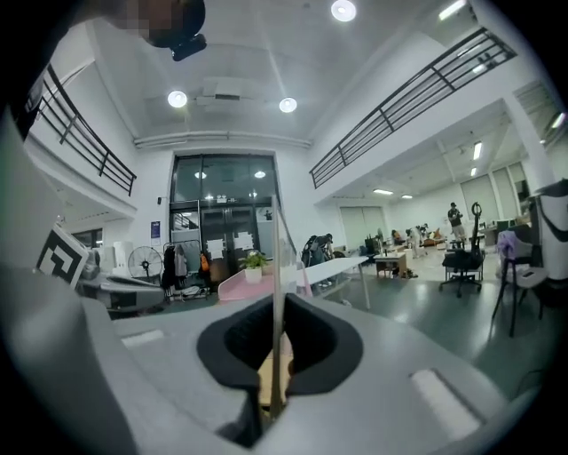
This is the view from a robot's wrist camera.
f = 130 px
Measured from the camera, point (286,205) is 4.20 m away.
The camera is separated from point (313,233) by 4.38 m.
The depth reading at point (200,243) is 3.30 m.
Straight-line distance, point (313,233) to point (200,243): 3.46 m.
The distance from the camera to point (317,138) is 4.26 m.
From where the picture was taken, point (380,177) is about 3.04 m away.
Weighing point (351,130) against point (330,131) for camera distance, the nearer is point (351,130).
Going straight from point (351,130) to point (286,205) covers 2.88 m.
